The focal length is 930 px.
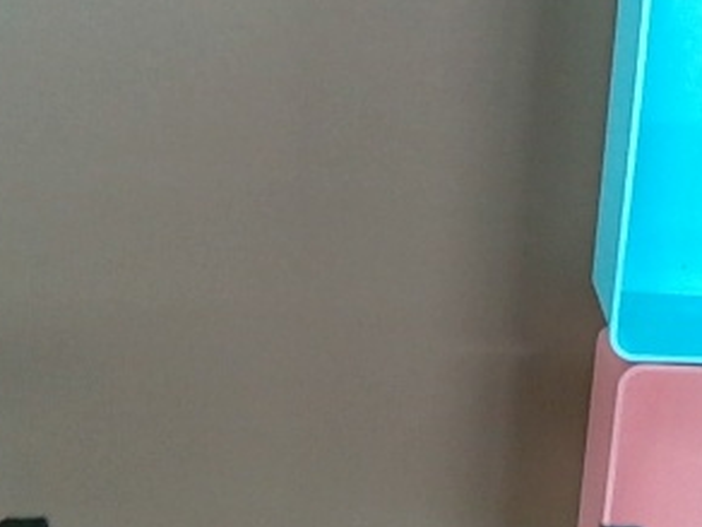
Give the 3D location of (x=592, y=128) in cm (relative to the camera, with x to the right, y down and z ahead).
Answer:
(15.2, -8.5, 57.4)

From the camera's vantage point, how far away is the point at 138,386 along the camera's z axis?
63.5 centimetres

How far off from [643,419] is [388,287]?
193 millimetres

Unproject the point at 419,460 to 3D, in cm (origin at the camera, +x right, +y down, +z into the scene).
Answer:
(4.7, 13.3, 63.8)

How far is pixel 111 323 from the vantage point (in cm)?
62.5

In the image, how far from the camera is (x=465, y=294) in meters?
0.61

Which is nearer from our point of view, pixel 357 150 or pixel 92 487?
pixel 357 150

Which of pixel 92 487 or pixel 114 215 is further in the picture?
pixel 92 487

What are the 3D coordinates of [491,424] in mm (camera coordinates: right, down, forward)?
(95, 107, 628)

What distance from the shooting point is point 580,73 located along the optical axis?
565mm

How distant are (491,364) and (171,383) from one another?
8.39 inches

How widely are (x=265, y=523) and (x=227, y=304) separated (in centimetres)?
15.8

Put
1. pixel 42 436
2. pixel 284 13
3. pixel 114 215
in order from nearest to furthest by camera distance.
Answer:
pixel 284 13
pixel 114 215
pixel 42 436

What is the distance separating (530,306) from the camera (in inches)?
23.85

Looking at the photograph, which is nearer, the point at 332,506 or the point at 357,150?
the point at 357,150

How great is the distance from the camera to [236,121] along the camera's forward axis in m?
0.58

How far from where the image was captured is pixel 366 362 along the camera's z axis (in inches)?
24.47

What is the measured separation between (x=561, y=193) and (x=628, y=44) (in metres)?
0.11

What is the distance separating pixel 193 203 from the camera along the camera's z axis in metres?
0.60

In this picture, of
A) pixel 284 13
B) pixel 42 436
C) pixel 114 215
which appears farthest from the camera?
pixel 42 436

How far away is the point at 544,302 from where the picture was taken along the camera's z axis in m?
0.60

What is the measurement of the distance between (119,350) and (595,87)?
353 millimetres

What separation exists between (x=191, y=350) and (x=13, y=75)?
0.21m
